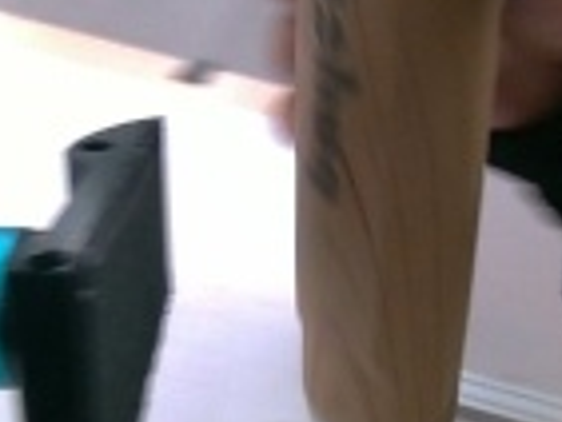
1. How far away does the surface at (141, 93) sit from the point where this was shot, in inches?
21.1 in
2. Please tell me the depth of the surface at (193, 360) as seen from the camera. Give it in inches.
13.3 in
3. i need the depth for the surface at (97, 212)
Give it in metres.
0.083 m
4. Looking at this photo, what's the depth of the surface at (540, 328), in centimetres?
42.0 cm
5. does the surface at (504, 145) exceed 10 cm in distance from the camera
Yes
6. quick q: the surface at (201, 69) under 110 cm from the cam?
Yes
